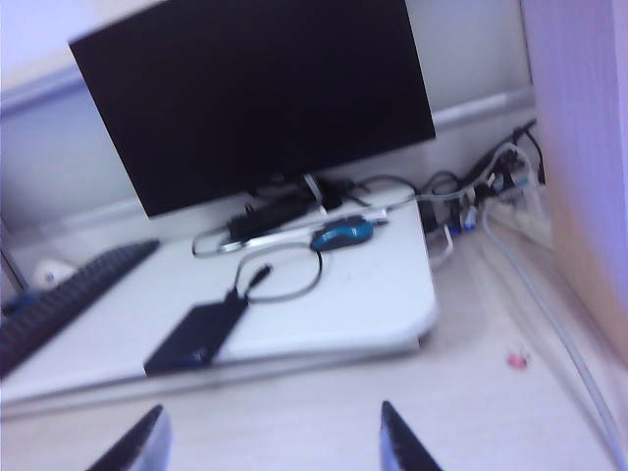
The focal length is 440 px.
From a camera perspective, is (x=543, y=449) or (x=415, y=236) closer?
(x=543, y=449)

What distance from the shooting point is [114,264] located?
2.797 ft

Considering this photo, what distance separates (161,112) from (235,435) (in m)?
0.545

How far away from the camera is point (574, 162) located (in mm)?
388

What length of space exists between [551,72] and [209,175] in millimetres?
562

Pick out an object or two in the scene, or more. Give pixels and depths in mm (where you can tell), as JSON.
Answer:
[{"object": "raised white shelf", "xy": [392, 293], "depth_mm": 482}, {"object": "data cable", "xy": [259, 277]}, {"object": "monitor", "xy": [254, 97], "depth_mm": 721}, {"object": "portable hard drive", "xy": [197, 337], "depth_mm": 506}]

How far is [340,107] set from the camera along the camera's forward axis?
704mm

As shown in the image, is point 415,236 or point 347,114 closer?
point 415,236

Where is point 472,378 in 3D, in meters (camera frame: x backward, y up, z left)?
(-0.413, -0.133, -0.141)

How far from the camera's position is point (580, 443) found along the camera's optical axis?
32.4 centimetres

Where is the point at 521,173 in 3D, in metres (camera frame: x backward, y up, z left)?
(-0.684, 0.093, -0.308)

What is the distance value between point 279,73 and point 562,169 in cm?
44.4

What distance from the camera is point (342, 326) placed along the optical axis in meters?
0.454

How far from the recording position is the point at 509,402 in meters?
0.376

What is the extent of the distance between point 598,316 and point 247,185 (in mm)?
555

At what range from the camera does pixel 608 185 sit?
0.327 m

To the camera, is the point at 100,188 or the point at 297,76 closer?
the point at 297,76

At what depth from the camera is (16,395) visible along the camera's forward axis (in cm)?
55.2
